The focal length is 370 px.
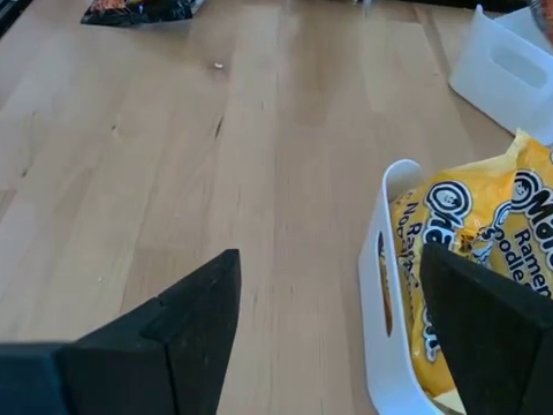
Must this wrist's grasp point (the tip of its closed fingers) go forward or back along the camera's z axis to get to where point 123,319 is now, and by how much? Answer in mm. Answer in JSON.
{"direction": "back", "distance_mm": 42}

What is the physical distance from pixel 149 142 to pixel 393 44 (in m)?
0.310

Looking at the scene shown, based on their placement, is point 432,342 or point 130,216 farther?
point 130,216

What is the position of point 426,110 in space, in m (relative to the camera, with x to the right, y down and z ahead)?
(0.152, -0.099, 0.374)

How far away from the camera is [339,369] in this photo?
0.222m

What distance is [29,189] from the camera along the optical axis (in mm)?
280

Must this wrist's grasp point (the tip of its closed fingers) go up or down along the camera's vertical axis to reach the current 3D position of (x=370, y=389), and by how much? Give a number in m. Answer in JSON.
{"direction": "down", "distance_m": 0.086}

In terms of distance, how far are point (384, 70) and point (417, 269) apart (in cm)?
31.0

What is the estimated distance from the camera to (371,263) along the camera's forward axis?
0.229 metres

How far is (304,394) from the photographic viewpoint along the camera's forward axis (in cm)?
21.3

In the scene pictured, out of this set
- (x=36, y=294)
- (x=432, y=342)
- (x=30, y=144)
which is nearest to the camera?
(x=432, y=342)

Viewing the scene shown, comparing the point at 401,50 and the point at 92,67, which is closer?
the point at 92,67

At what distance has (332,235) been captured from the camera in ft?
0.912

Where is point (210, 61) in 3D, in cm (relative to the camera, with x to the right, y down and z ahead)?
(-6.8, -15.1, 39.1)

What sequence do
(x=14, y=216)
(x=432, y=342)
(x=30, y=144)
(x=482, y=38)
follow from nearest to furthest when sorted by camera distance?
(x=432, y=342) < (x=14, y=216) < (x=30, y=144) < (x=482, y=38)

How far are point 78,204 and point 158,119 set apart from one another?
0.103m

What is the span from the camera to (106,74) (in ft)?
1.200

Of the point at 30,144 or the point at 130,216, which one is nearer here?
the point at 130,216

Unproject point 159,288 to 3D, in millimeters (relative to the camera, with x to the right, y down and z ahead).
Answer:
(-75, 52, 243)

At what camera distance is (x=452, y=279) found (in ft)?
0.288

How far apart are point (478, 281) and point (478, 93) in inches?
14.24

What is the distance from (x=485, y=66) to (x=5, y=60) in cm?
46.2

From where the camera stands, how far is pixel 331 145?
332mm

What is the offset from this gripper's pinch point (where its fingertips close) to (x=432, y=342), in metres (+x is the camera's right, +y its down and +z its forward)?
(0.045, 0.034, 0.033)

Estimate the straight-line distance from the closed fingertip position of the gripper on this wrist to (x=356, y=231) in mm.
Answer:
179

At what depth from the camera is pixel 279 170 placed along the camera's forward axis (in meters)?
0.311

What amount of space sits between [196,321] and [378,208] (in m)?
0.159
